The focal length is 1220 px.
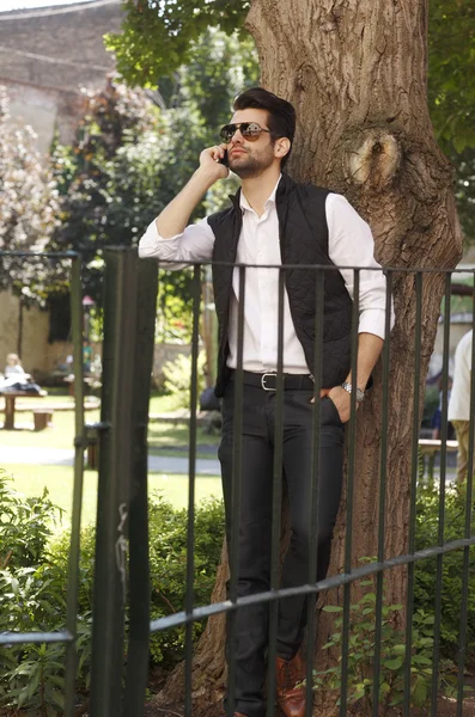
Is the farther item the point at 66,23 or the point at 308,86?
the point at 66,23

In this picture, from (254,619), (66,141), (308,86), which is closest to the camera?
(254,619)

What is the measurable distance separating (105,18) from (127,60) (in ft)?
120

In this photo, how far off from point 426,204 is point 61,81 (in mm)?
41420

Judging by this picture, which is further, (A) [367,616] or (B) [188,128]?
(B) [188,128]

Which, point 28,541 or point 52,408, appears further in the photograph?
point 52,408

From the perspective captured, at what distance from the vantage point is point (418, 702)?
3783 mm

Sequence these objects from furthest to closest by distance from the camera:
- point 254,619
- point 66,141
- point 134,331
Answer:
1. point 66,141
2. point 254,619
3. point 134,331

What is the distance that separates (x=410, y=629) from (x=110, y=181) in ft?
107

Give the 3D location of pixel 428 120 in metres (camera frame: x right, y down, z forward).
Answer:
(0.71, -0.88, 4.51)

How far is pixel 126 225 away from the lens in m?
33.8

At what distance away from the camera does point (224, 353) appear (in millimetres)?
3883

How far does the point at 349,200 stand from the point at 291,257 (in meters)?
0.45

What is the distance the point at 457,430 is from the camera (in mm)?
10133

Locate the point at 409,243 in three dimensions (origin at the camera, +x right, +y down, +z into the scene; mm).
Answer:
(598, -401, 4242)

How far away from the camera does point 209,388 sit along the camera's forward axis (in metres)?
19.8

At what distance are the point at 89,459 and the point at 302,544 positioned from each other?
8628mm

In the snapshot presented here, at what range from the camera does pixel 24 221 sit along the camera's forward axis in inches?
1391

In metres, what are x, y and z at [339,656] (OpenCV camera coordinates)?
(0.34, 1.00, 4.11)

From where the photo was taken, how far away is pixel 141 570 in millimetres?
2666

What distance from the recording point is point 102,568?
8.23ft

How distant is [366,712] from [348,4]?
2.46m

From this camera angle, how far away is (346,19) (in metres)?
4.40
